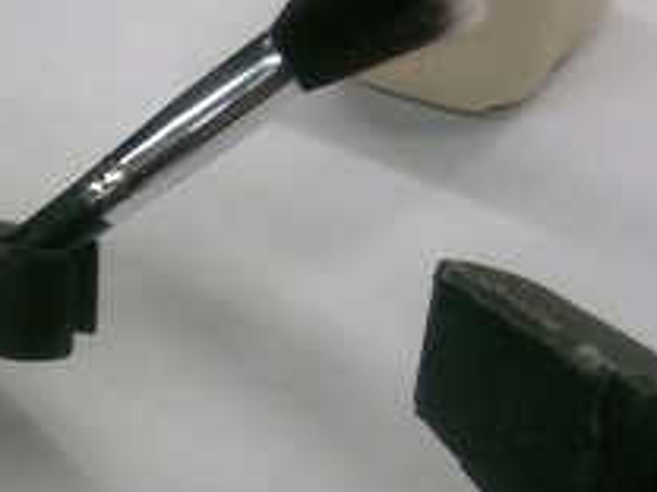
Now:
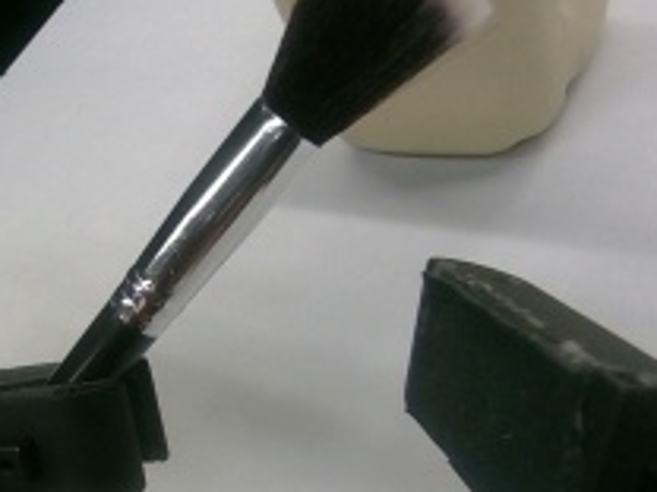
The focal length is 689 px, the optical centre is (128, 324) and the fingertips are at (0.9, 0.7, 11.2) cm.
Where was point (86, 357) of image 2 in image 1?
[44, 227]
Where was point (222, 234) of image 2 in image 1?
[200, 146]
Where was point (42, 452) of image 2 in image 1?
out of view
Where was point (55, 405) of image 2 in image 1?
[8, 263]
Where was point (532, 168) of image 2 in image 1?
[502, 134]
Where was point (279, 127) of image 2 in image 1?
[276, 64]
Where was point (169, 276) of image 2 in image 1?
[142, 174]
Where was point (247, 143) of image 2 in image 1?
[244, 71]
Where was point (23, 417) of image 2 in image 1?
out of view
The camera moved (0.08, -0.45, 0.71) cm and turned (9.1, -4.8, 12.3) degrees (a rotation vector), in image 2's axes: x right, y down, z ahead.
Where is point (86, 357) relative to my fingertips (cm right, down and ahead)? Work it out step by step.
In image 1: (44, 227)
Lens distortion: small
Corrected for the turn = (44, 227) rotated by (-9.1, 4.8, -12.3) degrees = (95, 350)
Shift in x = 95 − 86 = 9 px, too small to triangulate
Estimated depth ≈ 13.6 cm
Right of the camera = (x − centre x) × depth / focal length = (86 − 128) × 13.6 / 689 = -0.8 cm
Down from the camera = (y − centre y) × depth / focal length = (357 − 324) × 13.6 / 689 = 0.7 cm
Offset = (right, down, depth) − fingertips = (-0.8, 0.7, 13.6) − (0.9, 0.7, 11.2) = (-1.7, 0.0, 2.4) cm
Between the fingers? no
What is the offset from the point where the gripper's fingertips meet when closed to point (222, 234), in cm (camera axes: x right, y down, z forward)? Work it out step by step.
In image 1: (200, 146)
Lens distortion: small
Corrected for the turn = (200, 146) rotated by (-9.1, 4.8, -12.3) degrees = (228, 240)
Shift in x = 228 − 222 = 6 px, too small to triangulate
Estimated depth ≈ 12.0 cm
Right of the camera = (x − centre x) × depth / focal length = (222 − 128) × 12.0 / 689 = 1.6 cm
Down from the camera = (y − centre y) × depth / focal length = (234 − 324) × 12.0 / 689 = -1.6 cm
Offset = (right, down, depth) − fingertips = (1.6, -1.6, 12.0) − (0.9, 0.7, 11.2) = (0.7, -2.3, 0.8) cm
Between the fingers? no
